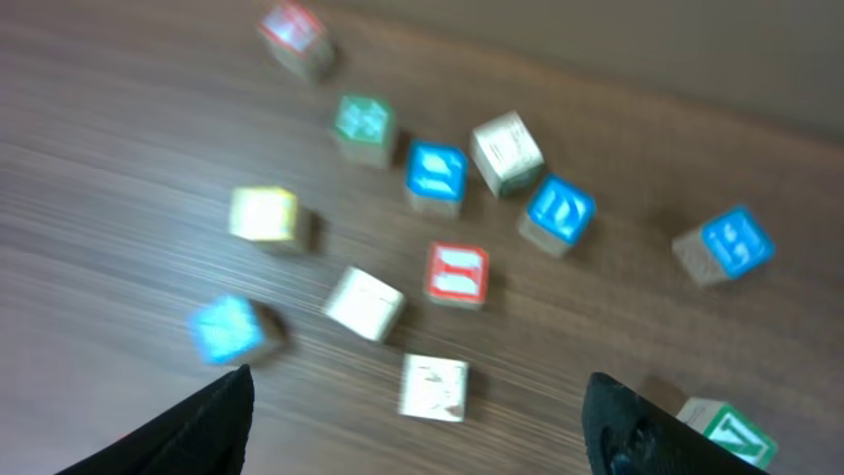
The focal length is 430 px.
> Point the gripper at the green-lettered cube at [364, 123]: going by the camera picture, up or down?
up
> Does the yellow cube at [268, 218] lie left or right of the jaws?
left
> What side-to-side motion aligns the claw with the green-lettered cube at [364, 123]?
0.035 meters to the left
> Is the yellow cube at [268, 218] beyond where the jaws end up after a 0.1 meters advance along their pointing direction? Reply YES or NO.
YES
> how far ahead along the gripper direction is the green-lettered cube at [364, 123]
approx. 0.200 meters
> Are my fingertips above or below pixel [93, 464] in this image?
above
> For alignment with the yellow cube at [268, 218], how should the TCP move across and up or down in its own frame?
0.090 meters to the left, 0.025 meters down
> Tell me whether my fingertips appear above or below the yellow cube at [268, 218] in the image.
below
